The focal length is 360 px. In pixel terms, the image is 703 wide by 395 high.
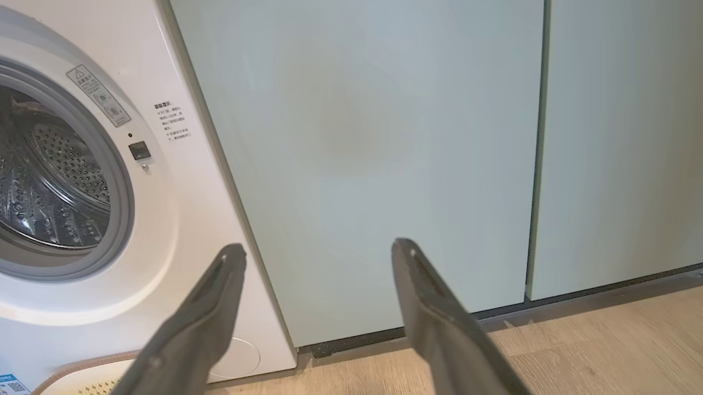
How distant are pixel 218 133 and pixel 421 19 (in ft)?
0.889

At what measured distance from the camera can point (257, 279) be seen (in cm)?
53.6

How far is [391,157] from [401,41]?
5.53 inches

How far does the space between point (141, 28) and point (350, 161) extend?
0.283m

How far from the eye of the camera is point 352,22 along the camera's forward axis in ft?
1.307

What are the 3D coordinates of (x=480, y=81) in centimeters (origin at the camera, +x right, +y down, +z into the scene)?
(15.6, -14.1, 45.3)

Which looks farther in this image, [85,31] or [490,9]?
[490,9]

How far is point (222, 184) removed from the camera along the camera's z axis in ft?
1.497

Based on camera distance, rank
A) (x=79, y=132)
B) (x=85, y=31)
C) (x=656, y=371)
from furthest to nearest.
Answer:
(x=656, y=371) > (x=79, y=132) > (x=85, y=31)

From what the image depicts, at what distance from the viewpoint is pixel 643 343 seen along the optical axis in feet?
2.073

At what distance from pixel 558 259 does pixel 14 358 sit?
954 mm

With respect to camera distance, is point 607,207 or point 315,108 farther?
point 607,207

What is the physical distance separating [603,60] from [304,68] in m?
0.375

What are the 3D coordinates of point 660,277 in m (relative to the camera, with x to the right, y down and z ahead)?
(0.589, 0.153, 0.707)

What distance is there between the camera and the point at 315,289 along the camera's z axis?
1.838ft

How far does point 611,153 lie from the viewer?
53.1cm

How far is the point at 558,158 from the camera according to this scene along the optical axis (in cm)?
52.0

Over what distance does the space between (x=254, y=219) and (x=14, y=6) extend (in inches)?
14.06

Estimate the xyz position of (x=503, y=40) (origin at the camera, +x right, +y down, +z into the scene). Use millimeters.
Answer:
(178, -185, 436)

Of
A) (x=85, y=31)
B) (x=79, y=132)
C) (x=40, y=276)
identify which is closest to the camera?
(x=85, y=31)

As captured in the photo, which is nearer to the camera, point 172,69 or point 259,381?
point 172,69

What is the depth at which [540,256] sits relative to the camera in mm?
598

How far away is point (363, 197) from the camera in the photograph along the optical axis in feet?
1.634
